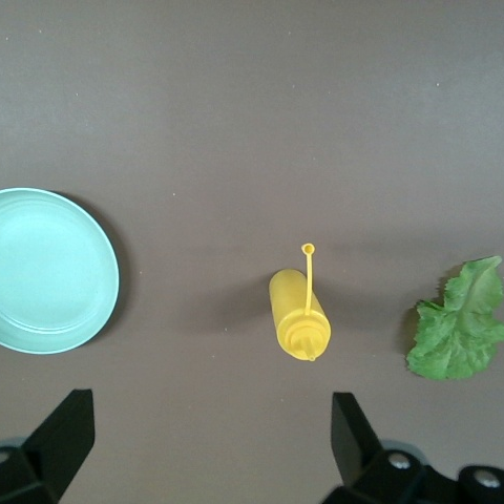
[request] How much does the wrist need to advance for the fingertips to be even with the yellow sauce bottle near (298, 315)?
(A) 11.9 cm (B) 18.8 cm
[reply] B
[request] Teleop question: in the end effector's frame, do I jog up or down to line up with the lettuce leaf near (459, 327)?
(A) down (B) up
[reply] A
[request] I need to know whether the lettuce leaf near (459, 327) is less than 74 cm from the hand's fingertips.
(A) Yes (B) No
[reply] A
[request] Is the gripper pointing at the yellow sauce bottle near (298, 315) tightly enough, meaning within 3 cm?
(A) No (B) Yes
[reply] A
